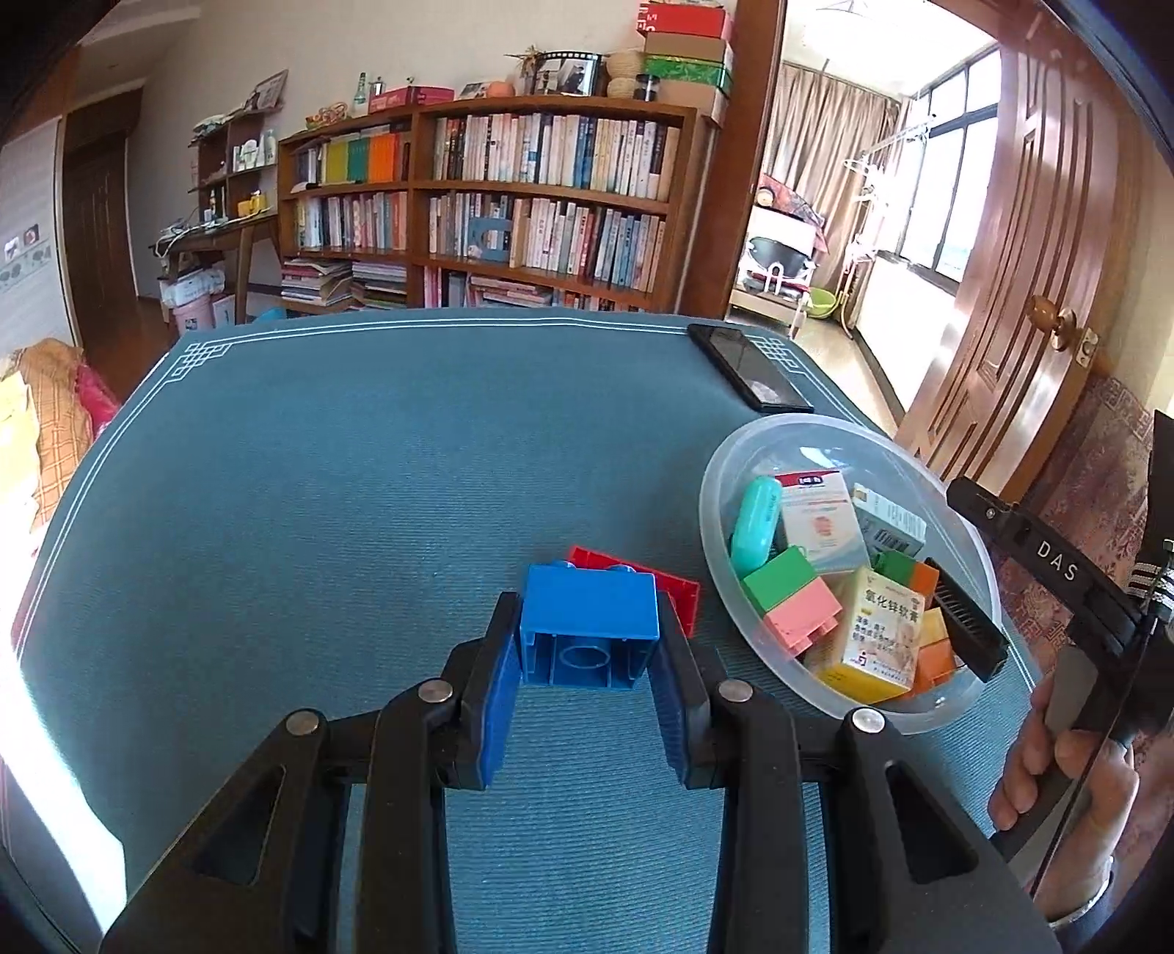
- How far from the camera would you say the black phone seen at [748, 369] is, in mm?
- 422 mm
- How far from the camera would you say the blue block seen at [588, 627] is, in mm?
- 97 mm
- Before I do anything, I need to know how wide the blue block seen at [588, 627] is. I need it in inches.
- 1.2 in
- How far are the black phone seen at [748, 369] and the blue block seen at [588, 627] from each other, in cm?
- 39.6 cm
